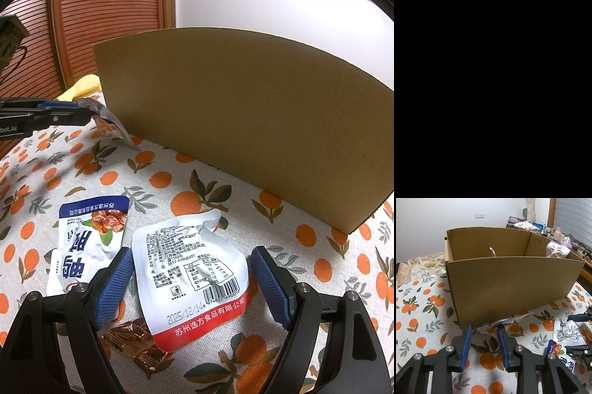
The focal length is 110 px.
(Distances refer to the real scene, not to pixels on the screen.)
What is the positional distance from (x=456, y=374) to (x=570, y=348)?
0.607 ft

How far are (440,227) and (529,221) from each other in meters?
1.570

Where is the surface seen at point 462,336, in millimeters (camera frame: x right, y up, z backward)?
(-28, -38, -92)

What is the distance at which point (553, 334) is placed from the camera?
0.176m

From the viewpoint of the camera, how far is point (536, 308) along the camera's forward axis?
223 mm

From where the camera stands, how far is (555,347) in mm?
142

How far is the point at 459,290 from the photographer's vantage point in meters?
0.111

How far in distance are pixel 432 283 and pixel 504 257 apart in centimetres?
22.7

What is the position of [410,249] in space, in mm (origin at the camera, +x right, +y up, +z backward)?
(-1399, 828, -1314)

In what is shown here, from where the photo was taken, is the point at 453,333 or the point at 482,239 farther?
the point at 482,239

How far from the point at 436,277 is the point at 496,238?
21.8cm

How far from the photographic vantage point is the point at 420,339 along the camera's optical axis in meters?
0.140

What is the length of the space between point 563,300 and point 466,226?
194.5cm

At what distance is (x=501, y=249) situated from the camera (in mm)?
339

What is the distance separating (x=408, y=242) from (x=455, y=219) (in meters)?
0.893

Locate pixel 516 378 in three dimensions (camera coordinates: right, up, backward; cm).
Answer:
(3.4, -11.4, -11.7)

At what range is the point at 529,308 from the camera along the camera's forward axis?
209 mm

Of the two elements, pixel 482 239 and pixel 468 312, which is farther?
pixel 482 239

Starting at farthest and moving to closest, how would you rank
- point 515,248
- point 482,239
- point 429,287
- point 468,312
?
1. point 515,248
2. point 482,239
3. point 429,287
4. point 468,312

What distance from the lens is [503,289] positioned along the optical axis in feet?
0.448

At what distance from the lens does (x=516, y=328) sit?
0.598ft

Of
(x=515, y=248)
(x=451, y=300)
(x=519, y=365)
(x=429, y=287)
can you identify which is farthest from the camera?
(x=515, y=248)

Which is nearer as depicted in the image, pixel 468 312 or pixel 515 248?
pixel 468 312
